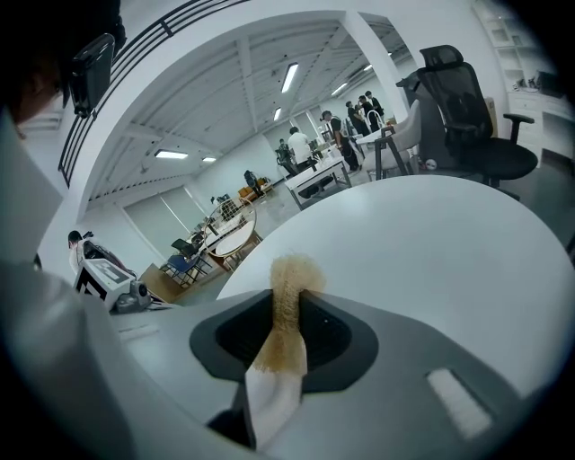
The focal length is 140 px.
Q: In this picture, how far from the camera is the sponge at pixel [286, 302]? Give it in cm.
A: 10 centimeters
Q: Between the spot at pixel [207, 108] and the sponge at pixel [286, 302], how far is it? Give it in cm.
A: 352 centimeters
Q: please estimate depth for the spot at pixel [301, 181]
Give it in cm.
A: 143 centimeters
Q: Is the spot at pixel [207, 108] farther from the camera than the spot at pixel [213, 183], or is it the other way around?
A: the spot at pixel [213, 183]
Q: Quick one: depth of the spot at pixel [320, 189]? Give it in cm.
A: 166 centimeters
